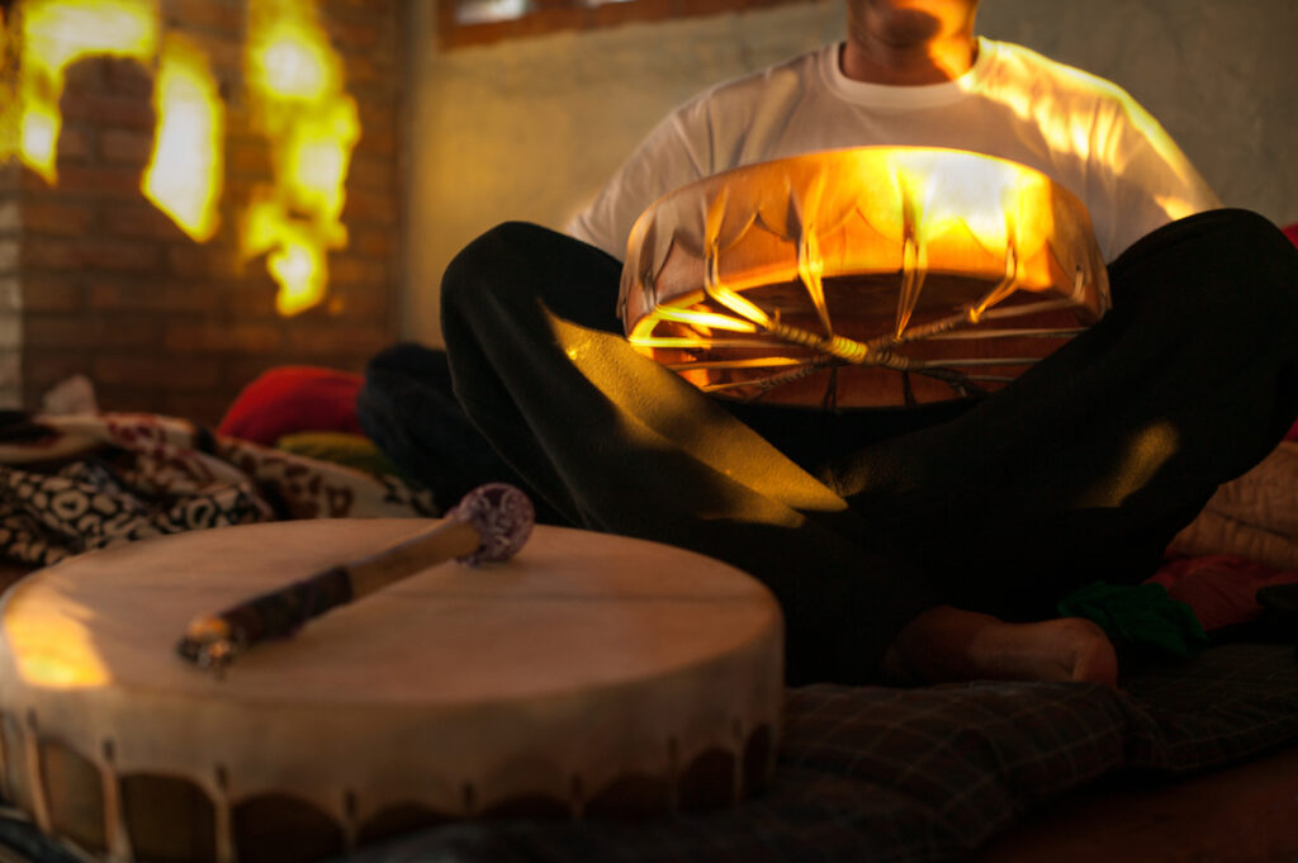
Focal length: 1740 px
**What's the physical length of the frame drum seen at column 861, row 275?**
0.35 metres.

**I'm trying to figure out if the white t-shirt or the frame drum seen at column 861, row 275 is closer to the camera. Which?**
The frame drum.

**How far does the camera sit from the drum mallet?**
1.04 metres.

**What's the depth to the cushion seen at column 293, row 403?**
2.39 metres.

